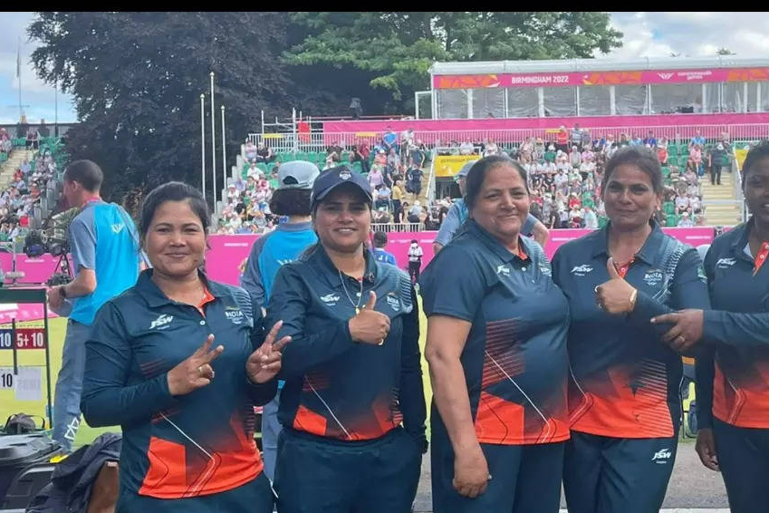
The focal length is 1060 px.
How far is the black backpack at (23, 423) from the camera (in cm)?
700.0
